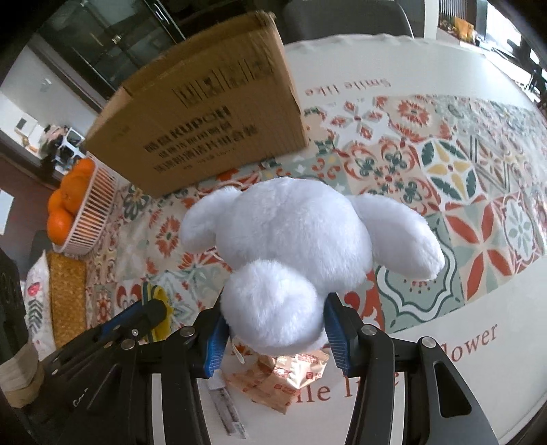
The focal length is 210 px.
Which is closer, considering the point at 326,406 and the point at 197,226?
the point at 197,226

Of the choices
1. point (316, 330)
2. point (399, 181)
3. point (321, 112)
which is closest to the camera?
point (316, 330)

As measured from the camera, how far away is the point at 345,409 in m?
0.140

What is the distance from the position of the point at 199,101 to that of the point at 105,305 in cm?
35.1

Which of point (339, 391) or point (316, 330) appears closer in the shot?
point (316, 330)

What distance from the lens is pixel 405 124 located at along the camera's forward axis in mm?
208

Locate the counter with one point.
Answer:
(484,376)

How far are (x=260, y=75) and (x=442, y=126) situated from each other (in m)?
0.250

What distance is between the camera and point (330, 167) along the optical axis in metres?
0.218

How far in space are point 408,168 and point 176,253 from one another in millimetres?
291

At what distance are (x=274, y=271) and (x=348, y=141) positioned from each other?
0.202m

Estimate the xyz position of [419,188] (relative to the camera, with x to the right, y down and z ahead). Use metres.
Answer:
(0.151, -0.050, 0.182)

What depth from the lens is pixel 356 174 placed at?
207 mm

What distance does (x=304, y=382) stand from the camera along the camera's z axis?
0.140 m

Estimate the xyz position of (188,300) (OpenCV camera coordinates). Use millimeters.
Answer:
(-100, 73, 218)

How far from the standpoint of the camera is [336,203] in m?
0.105

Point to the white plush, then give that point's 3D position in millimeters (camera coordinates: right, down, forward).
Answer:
(291, 253), at (7, 8, 97)

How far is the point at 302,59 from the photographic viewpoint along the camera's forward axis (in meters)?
0.310

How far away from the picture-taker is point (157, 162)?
0.673ft
